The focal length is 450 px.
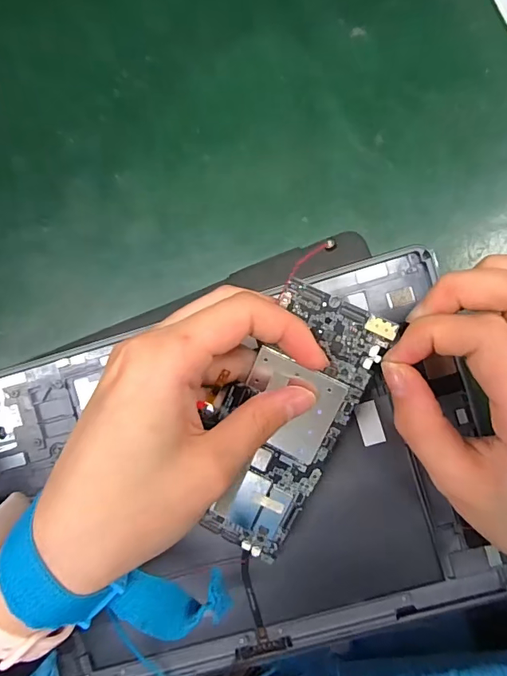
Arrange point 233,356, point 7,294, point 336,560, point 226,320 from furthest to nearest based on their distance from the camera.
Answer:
1. point 7,294
2. point 336,560
3. point 233,356
4. point 226,320

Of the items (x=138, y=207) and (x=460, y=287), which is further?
(x=138, y=207)

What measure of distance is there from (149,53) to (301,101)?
9.2 cm

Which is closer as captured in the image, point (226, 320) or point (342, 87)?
point (226, 320)

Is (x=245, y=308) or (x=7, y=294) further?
(x=7, y=294)

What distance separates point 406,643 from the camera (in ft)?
1.014

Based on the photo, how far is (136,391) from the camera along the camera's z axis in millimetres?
140

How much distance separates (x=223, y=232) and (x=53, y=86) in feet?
0.436

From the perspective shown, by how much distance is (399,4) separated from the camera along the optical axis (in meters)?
0.245

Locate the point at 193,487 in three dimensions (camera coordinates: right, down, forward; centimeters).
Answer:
(-1.9, 4.8, 14.5)

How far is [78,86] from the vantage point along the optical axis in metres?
0.260

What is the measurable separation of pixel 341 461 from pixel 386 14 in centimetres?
24.1

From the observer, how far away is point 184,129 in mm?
255

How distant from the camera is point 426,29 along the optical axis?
24.3cm

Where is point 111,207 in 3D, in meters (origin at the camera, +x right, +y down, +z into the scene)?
(-0.081, -0.075, 0.256)

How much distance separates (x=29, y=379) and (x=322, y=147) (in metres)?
0.197

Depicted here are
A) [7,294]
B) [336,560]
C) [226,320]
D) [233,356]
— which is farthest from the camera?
[7,294]

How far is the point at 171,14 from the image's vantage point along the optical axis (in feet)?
0.832

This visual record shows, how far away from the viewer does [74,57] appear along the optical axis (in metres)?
0.260

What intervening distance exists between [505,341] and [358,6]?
21.2 cm

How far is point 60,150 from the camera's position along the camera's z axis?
0.260 m

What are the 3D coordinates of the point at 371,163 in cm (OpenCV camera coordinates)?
(6.4, -9.6, 24.5)

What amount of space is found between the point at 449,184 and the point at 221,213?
0.125 meters
